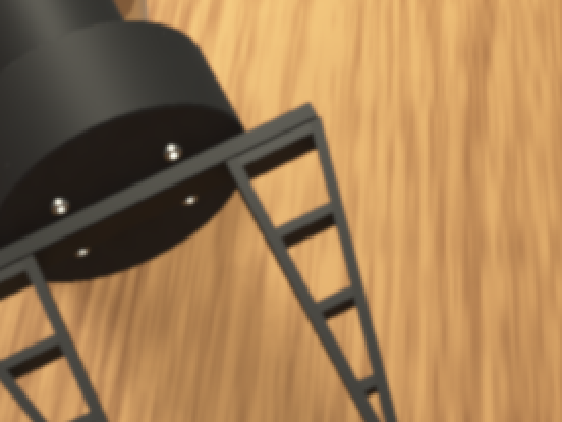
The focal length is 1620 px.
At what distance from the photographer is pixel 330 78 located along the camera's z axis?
0.955 metres

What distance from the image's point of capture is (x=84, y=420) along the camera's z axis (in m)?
0.416

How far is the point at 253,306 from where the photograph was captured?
32.22 inches

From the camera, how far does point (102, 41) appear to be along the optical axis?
43.0cm

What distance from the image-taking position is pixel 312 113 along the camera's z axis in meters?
0.448
